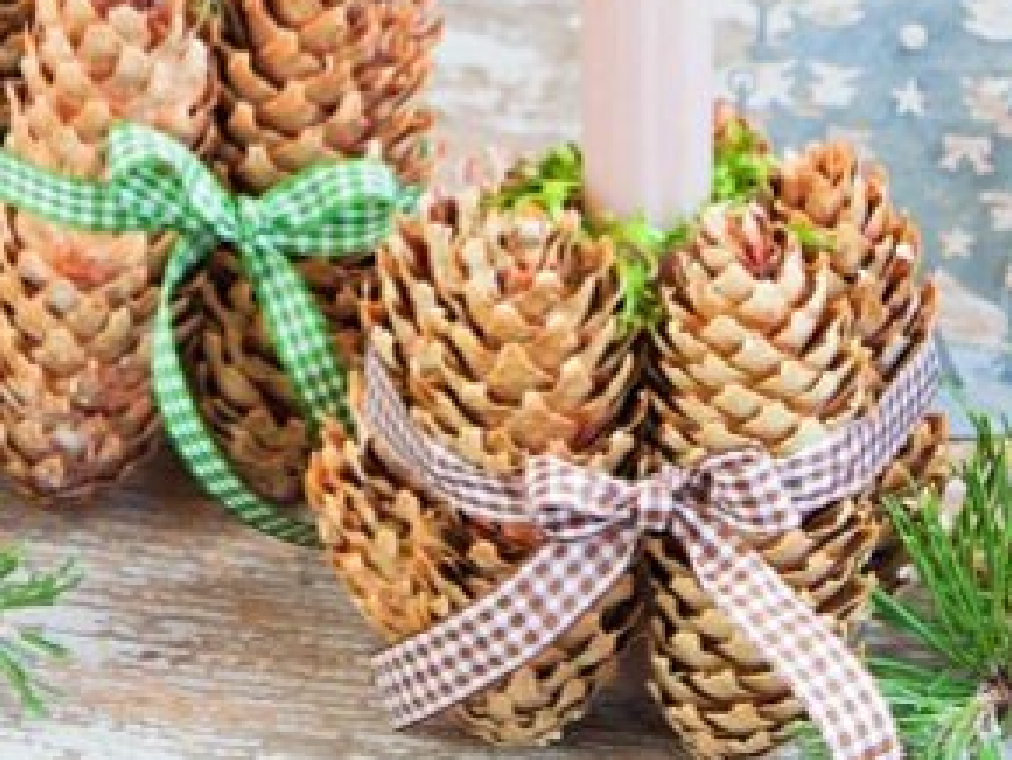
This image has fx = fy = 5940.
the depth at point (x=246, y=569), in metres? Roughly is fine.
1.09 meters.
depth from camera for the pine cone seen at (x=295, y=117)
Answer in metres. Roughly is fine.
1.08 meters.
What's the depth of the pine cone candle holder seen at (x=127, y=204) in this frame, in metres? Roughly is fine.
1.07 meters.
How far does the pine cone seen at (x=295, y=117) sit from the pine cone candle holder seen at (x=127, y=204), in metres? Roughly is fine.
0.04 meters.
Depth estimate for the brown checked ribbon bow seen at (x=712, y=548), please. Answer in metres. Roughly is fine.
1.00 meters.
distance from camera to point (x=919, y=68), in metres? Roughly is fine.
1.14 meters.
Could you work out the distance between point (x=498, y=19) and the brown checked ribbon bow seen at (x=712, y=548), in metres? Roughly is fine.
0.30 meters.
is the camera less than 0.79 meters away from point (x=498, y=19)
No.
